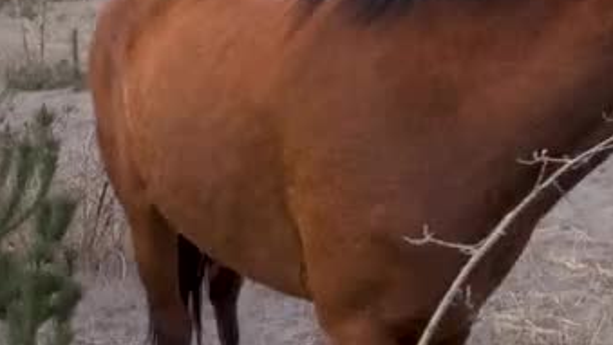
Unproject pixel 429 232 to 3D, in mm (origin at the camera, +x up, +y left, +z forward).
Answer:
(-121, -249, 3221)

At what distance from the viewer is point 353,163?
10.8 feet

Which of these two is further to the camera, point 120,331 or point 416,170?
point 120,331

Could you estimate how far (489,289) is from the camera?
11.3ft

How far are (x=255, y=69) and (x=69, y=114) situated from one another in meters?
5.62

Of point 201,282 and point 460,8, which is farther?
point 201,282

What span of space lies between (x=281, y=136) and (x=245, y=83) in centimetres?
23

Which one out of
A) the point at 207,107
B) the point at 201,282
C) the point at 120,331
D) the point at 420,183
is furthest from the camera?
the point at 120,331

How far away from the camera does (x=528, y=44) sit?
10.6 ft

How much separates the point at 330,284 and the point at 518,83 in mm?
600

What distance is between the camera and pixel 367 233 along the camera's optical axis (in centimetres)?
329

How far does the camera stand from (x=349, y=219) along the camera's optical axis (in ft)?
10.9

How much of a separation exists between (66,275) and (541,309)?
7.94ft

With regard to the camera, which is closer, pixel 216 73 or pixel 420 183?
pixel 420 183

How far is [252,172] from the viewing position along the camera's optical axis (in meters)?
3.66

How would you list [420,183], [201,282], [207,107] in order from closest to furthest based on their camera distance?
[420,183]
[207,107]
[201,282]

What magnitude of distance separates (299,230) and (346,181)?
10.9 inches

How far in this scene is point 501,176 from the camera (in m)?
3.20

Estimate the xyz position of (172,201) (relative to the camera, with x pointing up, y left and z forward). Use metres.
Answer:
(-0.07, 0.34, 4.12)

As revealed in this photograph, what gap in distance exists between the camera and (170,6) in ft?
14.9

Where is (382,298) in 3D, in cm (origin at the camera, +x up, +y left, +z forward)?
(-27, -16, 336)

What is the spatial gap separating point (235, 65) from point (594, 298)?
265 cm

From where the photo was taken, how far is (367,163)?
3283 millimetres
